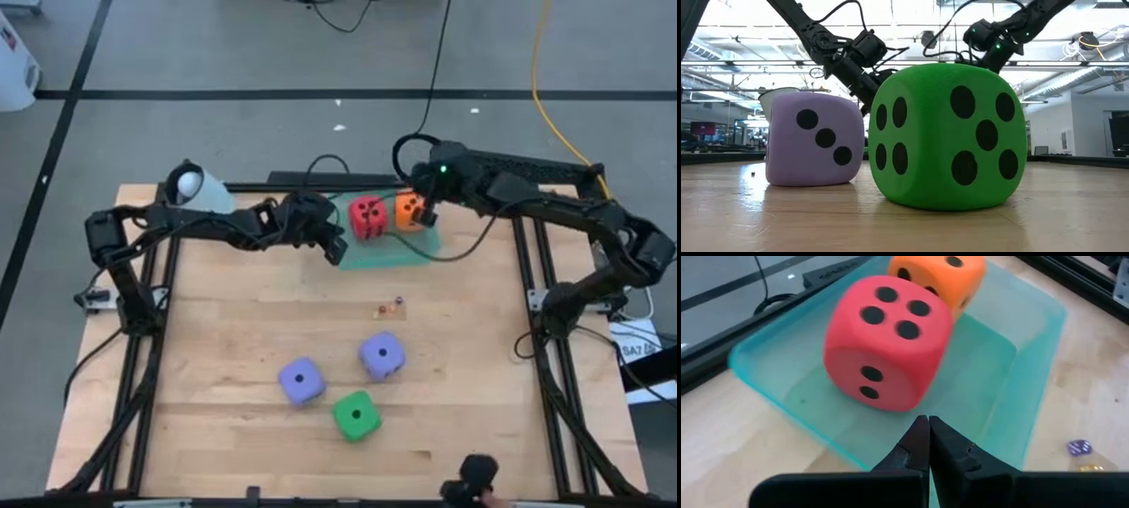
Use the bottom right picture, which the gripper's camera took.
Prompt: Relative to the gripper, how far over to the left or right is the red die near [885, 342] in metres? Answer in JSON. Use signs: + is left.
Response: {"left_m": 0.023}

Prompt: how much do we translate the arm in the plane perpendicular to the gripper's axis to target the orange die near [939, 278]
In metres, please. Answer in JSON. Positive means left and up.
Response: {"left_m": -0.017, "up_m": 0.075}

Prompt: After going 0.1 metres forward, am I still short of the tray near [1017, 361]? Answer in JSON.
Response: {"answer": true}

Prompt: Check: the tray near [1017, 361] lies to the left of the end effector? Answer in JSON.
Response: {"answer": false}

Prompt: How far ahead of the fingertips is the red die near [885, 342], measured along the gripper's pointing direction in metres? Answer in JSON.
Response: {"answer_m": 0.040}

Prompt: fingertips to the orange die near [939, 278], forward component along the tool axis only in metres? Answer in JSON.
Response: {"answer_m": 0.114}

